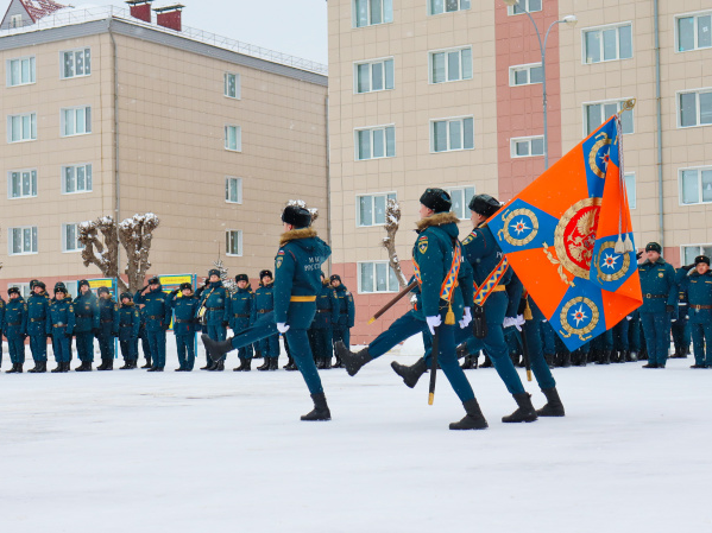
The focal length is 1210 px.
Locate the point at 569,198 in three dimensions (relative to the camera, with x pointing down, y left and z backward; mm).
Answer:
(-618, -1953, -11050)

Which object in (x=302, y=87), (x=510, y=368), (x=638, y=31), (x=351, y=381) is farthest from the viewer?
(x=302, y=87)

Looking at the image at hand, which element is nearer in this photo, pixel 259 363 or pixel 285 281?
pixel 285 281

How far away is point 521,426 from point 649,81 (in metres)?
30.3

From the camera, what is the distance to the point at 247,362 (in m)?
22.1

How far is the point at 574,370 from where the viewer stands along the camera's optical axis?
18.7 meters

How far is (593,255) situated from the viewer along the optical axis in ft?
35.8

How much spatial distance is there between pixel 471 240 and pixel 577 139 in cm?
2974

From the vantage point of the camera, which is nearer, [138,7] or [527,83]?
[527,83]

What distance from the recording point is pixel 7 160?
167 ft

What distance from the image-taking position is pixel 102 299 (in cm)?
2472

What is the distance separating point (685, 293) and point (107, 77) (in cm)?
3276

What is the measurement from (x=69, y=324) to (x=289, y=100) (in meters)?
35.3

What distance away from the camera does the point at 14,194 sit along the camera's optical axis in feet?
167

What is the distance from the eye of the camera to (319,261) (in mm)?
10696

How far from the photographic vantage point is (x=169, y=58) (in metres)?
51.0

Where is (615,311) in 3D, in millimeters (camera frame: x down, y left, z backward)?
(406, -2328, -10877)

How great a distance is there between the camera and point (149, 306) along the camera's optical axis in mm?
23619

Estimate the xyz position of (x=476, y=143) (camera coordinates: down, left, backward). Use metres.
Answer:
(-4.23, -4.10, -41.40)

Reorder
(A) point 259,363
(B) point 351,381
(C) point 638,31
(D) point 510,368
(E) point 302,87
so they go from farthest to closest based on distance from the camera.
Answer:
(E) point 302,87 → (C) point 638,31 → (A) point 259,363 → (B) point 351,381 → (D) point 510,368

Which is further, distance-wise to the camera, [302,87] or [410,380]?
[302,87]

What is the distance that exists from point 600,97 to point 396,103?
299 inches

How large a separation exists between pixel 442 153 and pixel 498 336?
32640mm
